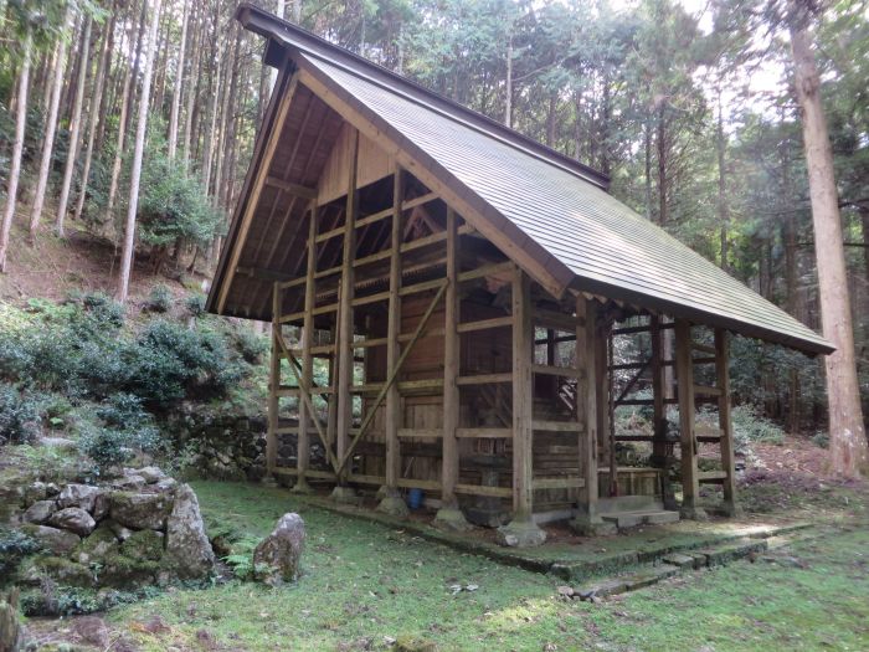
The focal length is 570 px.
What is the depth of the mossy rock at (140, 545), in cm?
460.9
